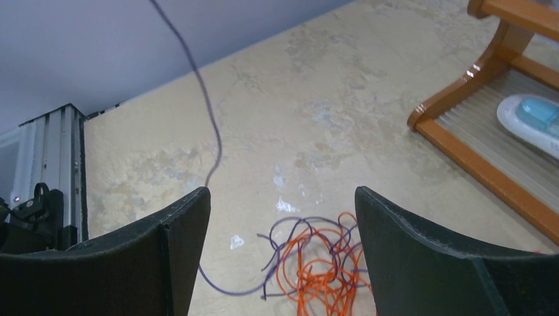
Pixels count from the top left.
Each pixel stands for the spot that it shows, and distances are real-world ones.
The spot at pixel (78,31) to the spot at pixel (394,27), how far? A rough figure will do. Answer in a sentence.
My estimate is 52 centimetres.

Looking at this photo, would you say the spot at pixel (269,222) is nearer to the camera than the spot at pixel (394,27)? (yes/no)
yes

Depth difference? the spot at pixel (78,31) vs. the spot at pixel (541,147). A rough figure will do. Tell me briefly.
About 14 centimetres further away.

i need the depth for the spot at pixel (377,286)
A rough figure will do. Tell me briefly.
Roughly 11 centimetres from the viewpoint.

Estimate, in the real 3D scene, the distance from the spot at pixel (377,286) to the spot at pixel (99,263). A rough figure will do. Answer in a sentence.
I'd say 10 centimetres.

